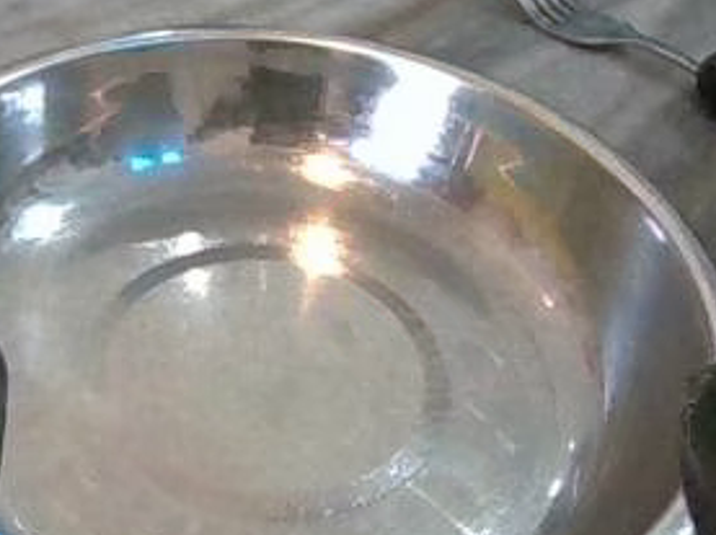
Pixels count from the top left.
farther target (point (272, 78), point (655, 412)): Point (272, 78).
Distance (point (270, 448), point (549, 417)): 0.055 m.
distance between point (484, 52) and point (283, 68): 0.098 m.
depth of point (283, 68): 0.244 m.
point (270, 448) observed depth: 0.195 m.
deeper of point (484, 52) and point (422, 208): Point (484, 52).
